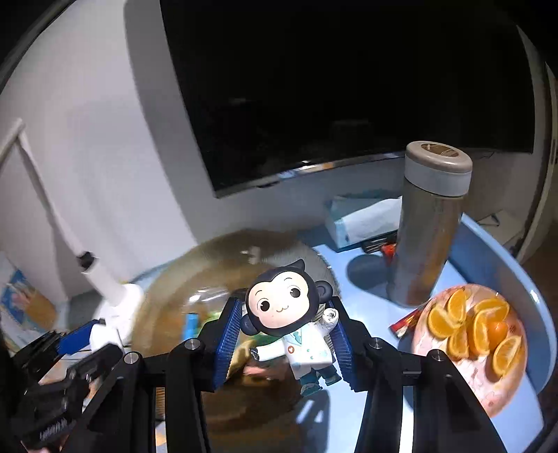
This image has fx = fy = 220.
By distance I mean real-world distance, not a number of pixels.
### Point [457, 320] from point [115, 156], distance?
21.1 inches.

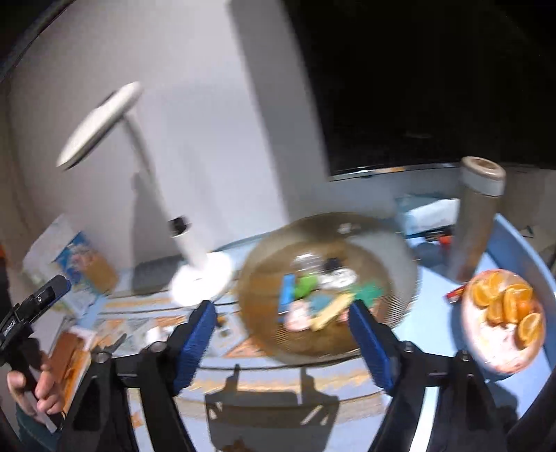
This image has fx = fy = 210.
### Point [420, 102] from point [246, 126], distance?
11.8 inches.

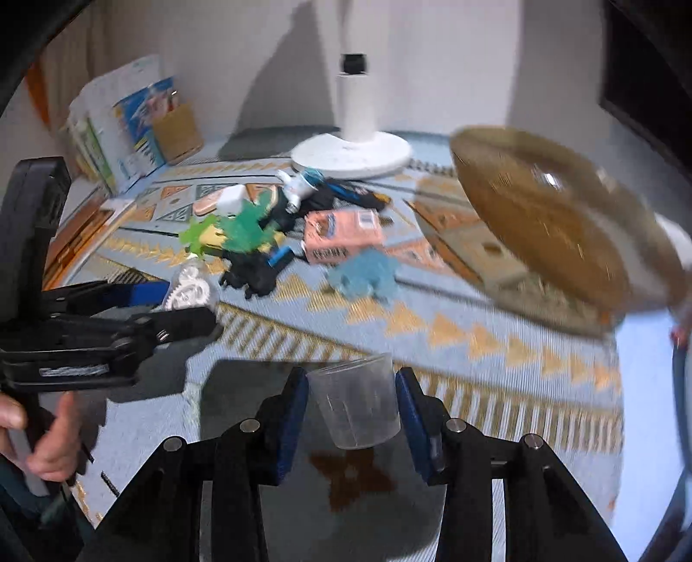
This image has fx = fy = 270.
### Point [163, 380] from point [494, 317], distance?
9.1 inches.

